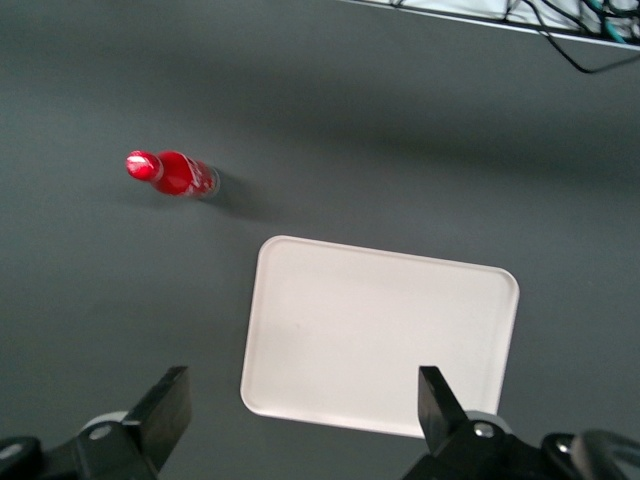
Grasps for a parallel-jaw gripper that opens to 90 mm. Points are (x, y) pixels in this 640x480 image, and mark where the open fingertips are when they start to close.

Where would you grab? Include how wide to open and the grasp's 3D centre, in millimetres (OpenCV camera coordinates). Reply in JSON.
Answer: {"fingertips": [[152, 195], [166, 147]], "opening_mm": 54, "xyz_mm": [-177, -74, 412]}

